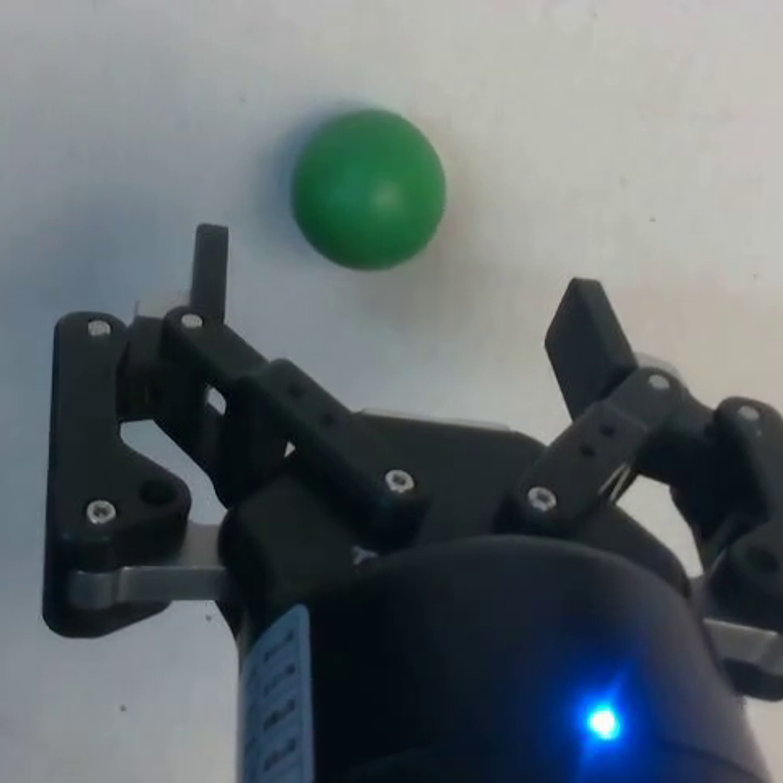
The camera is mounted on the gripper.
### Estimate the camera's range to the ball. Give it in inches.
10.3 inches

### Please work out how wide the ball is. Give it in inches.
1.7 inches

